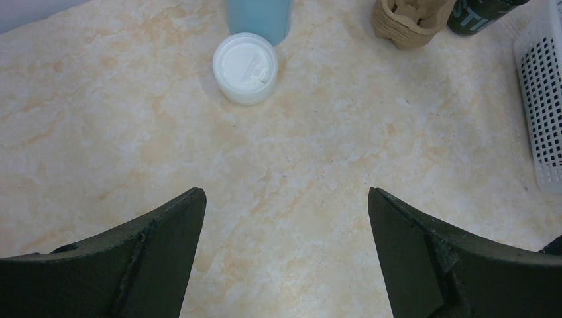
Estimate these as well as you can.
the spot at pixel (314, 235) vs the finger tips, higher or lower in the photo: lower
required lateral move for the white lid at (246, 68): left
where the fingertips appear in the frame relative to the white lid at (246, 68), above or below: below
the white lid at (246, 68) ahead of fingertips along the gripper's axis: 287 mm
